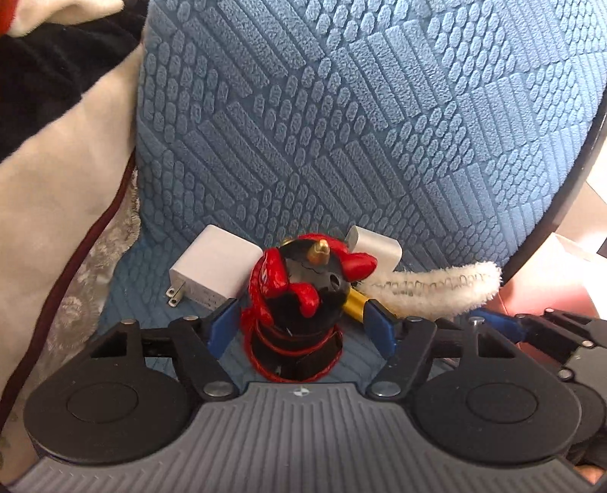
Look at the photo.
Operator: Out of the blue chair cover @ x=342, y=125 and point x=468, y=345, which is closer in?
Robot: Point x=468, y=345
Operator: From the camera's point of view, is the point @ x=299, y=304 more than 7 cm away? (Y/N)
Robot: Y
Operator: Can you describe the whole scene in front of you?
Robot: A blue fabric with a raised pattern fills most of the view, with cream and black cloth along the left side. On the blue fabric are a glossy black-and-red object, a white charger with prongs, another white piece and a fuzzy white strip. Your dark gripper, with blue parts on its fingers, reaches in from the bottom.
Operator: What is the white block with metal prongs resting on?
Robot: The blue textured fabric
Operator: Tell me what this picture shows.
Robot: Your gripper is in front of a shiny black-and-red object, with a white plug-in charger and a fuzzy white item beside it on blue textured fabric.
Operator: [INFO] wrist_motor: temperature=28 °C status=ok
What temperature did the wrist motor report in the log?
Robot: 28 °C
